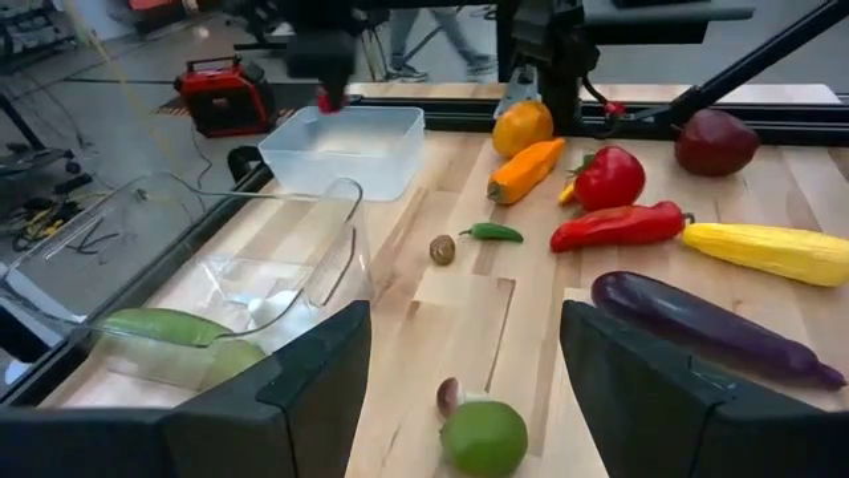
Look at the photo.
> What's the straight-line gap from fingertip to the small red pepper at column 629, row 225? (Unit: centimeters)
33.6
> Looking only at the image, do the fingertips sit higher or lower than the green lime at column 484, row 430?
higher
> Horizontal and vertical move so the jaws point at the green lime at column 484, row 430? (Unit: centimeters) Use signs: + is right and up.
(2.3, -13.8)
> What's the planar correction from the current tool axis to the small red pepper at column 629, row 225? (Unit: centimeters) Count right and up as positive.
(17.4, -6.4)
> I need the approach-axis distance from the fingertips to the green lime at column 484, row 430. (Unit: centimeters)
10.6
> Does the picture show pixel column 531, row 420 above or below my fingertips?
below
